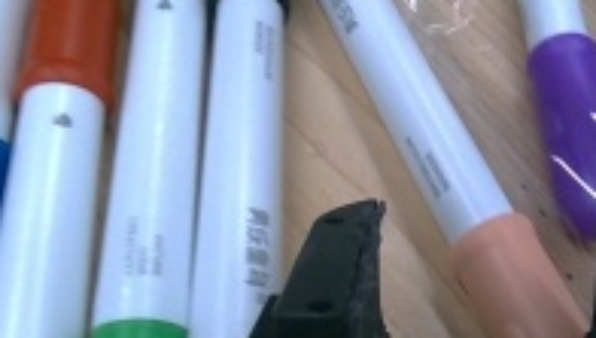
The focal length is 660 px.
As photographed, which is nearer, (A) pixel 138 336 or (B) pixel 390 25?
(A) pixel 138 336

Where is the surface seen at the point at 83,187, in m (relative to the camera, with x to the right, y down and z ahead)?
(-0.037, 0.003, 0.126)

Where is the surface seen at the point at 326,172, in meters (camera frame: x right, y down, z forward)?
(0.007, 0.001, 0.142)

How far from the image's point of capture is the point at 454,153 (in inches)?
4.99

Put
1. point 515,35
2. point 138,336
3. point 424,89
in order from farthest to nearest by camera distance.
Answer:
point 515,35
point 424,89
point 138,336

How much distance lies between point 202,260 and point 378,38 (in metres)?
0.062

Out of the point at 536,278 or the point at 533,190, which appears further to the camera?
the point at 533,190

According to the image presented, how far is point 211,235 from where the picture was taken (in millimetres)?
118

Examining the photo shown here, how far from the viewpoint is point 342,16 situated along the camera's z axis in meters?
0.151

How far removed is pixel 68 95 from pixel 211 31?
0.033 m

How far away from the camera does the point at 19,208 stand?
12.3 cm

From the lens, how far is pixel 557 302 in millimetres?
110

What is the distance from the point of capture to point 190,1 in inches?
5.85

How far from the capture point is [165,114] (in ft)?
0.435

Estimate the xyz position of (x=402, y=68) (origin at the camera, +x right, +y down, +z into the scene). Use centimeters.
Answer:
(2.2, -2.1, 13.9)

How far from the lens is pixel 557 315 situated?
0.109m

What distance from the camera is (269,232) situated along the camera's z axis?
121 mm

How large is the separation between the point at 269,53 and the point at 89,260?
5.3 centimetres

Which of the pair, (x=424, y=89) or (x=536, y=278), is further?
(x=424, y=89)

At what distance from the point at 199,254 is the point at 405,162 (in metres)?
0.044

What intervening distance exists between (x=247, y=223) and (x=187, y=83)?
0.034m

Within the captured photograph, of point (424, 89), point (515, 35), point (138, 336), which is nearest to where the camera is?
point (138, 336)
